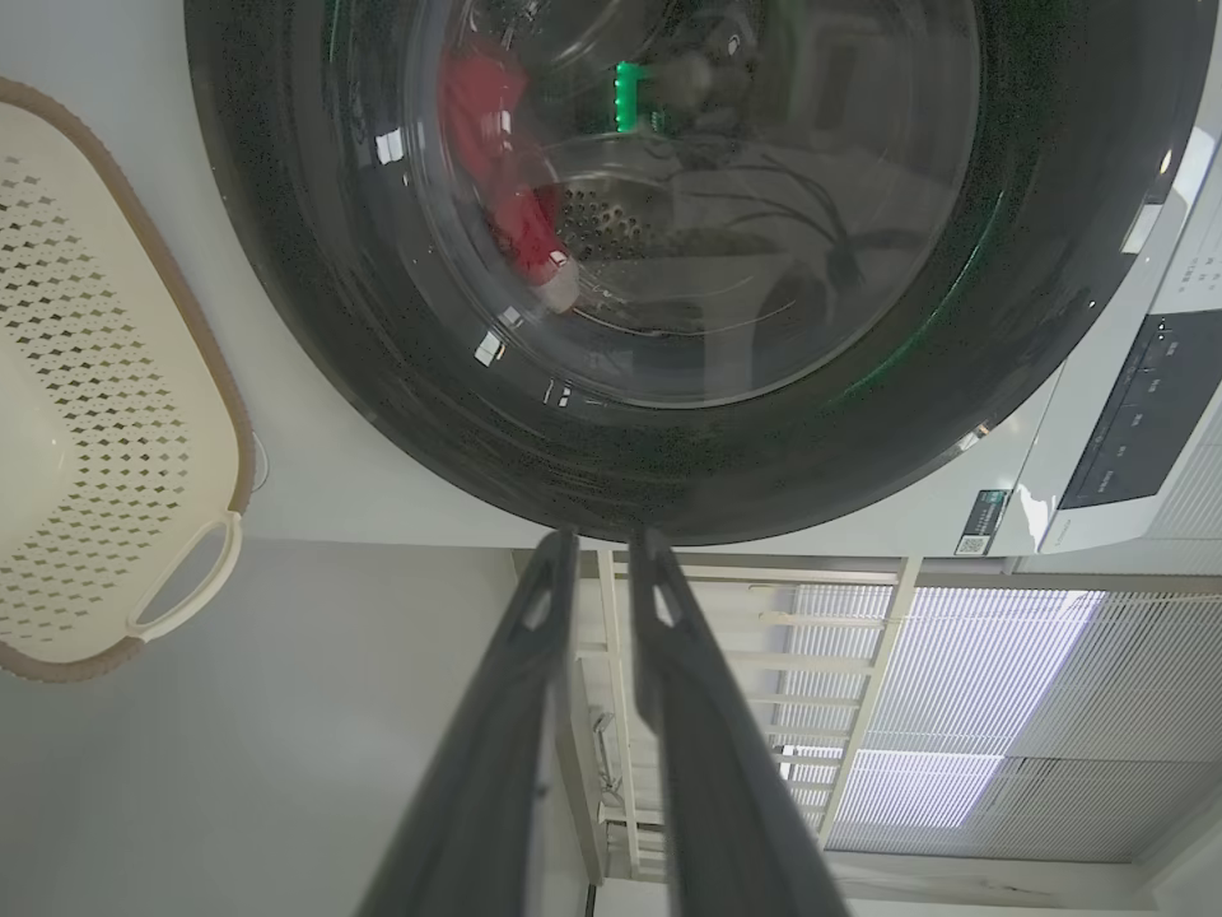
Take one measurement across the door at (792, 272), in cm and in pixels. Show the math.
True size ≈ 46.2 cm
Edge pixels: (256, 272), (1123, 272)
Size in the image = 1123 - 256 = 867 px
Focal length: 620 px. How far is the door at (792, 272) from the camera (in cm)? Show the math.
Distance = focal length × true size / size in the image = 620 × 46.2 / 867 = 33.0 cm
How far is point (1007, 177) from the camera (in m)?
0.300
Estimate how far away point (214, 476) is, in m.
0.453
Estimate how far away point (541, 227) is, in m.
0.438
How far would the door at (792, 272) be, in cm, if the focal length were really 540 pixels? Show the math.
Distance = focal length × true size / size in the image = 540 × 46.2 / 867 = 28.8 cm
